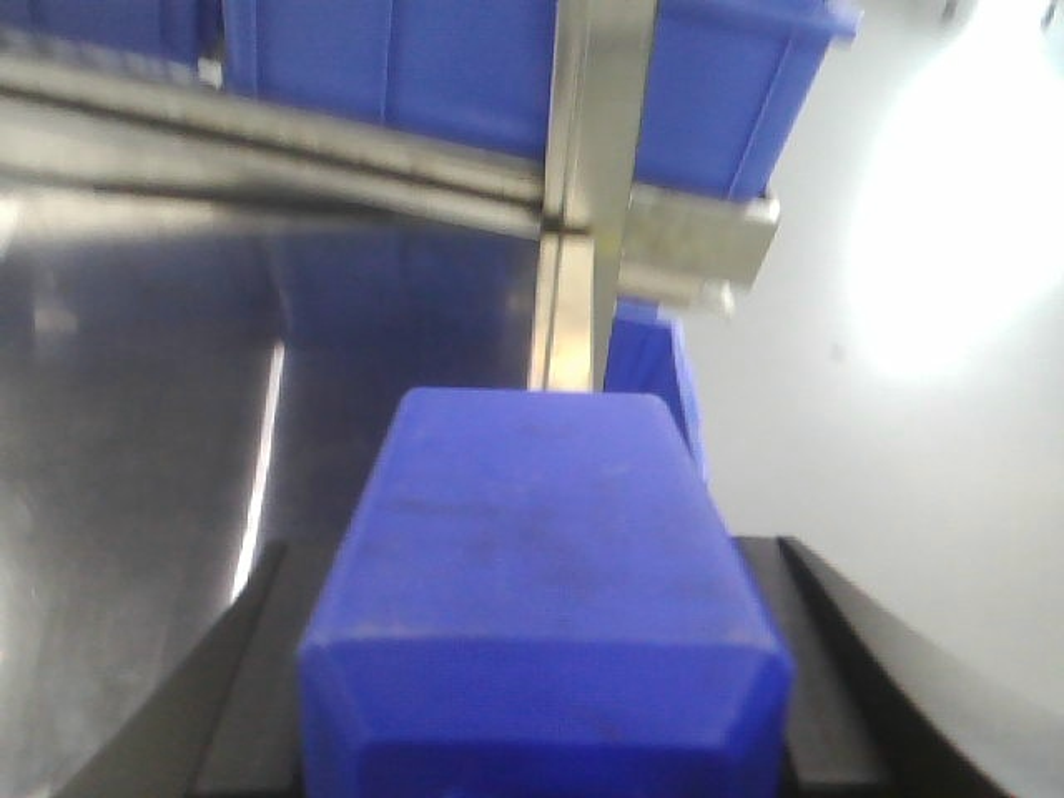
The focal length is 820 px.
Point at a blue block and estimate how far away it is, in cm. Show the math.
Pixel: (541, 622)
Edges: (323, 593), (755, 593)
Apparent span = 755 - 323 = 432 px
Real span ≈ 3.9 cm
Distance from the camera = focal length × real span / apparent span = 820 × 3.9 / 432 = 7.4 cm
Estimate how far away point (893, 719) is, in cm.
7.5
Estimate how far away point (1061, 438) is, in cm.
157.3
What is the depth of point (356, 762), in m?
0.06
